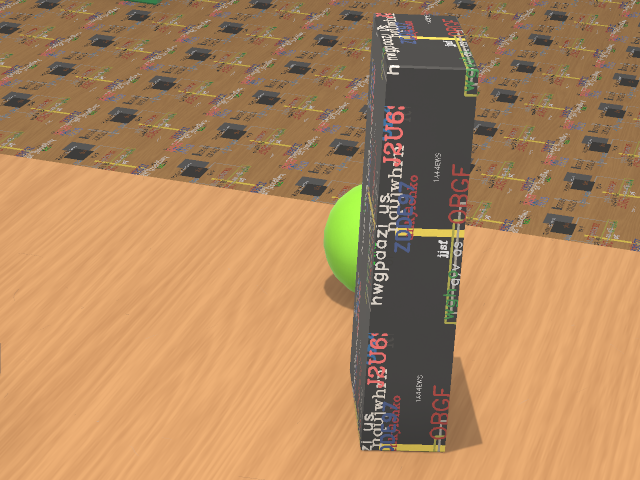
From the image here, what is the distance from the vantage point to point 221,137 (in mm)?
3078

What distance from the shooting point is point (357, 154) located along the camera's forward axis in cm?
303.8

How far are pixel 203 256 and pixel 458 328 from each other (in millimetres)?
155

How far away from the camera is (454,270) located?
2.652 ft

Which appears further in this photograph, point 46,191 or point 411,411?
point 46,191

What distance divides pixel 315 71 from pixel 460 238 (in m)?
2.653

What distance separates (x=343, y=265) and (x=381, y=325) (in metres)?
0.155

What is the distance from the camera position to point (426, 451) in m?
0.842

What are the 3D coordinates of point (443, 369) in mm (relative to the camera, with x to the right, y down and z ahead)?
(54, 57, 826)

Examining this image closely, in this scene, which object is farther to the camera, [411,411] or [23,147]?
[23,147]

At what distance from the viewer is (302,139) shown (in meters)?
3.090

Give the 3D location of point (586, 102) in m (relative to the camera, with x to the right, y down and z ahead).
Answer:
(0.472, -0.244, 3.354)

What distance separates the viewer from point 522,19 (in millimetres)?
3838

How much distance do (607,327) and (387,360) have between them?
0.636 ft

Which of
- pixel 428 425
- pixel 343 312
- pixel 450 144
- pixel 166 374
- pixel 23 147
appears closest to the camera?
pixel 450 144

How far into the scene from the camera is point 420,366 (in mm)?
825

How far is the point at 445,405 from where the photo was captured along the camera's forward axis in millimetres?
833
